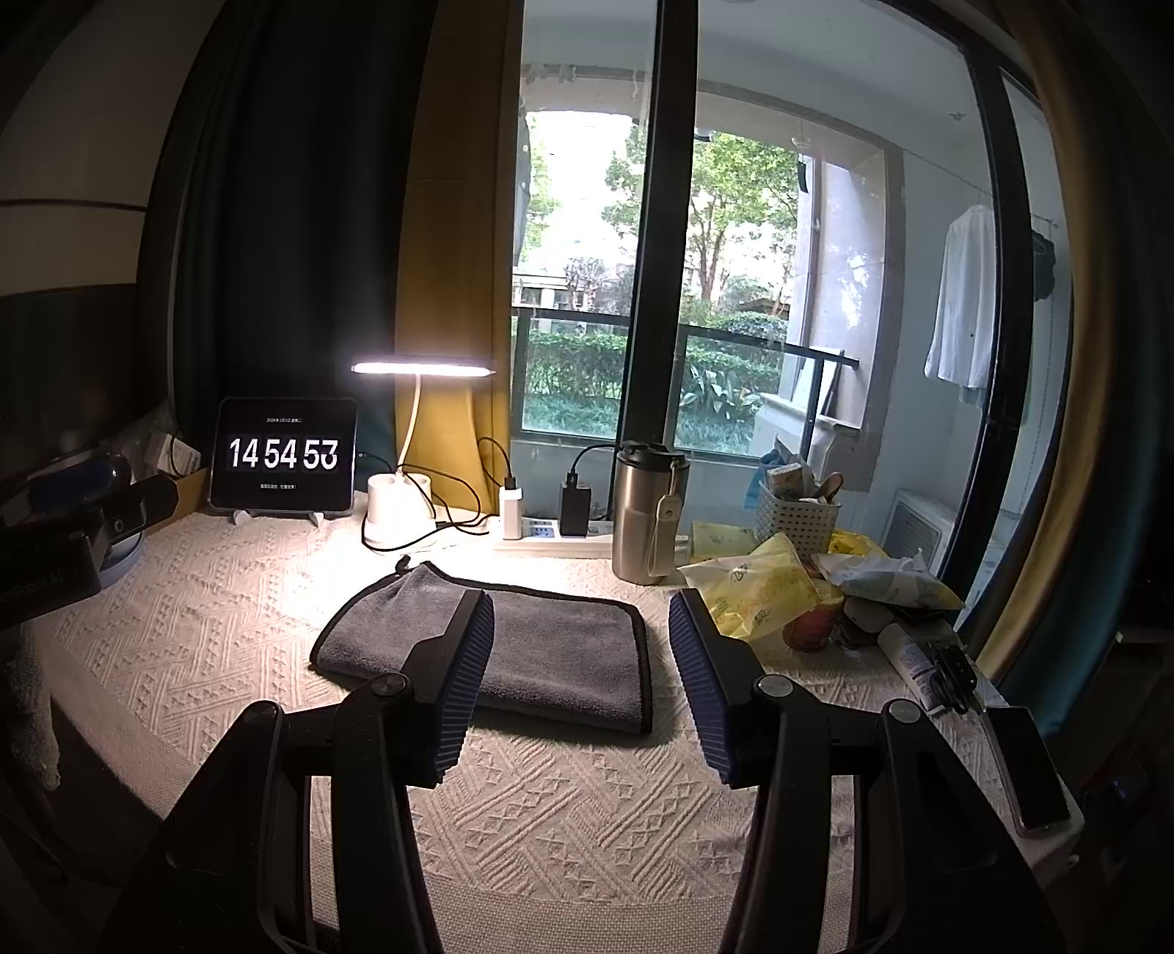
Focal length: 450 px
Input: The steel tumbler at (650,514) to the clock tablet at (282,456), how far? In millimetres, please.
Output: Looks like 545 mm.
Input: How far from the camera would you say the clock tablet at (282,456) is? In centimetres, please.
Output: Estimated at 58.4 cm.
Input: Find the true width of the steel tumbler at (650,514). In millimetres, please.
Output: Something like 79 mm.
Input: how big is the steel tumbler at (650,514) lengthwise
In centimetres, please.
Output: 17.3 cm.
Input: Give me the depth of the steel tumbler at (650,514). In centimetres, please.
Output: It's roughly 51.7 cm from the lens.
